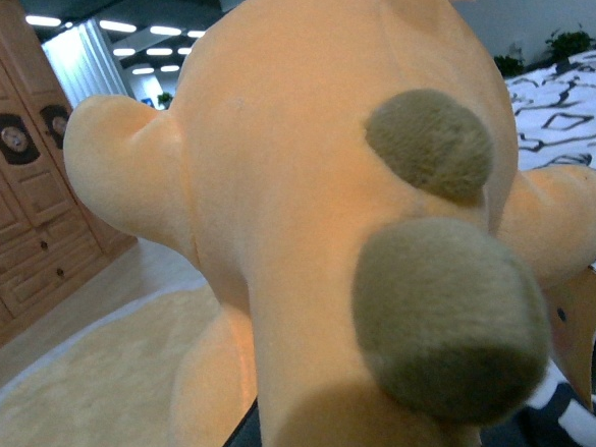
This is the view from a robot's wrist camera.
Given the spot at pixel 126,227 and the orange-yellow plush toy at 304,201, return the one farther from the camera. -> the spot at pixel 126,227
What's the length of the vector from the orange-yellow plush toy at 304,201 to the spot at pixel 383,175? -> 1.3 cm
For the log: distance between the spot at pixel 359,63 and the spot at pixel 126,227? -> 8.1 cm
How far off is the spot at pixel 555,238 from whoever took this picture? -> 11.8 cm
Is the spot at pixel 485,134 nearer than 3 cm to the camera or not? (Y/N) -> N
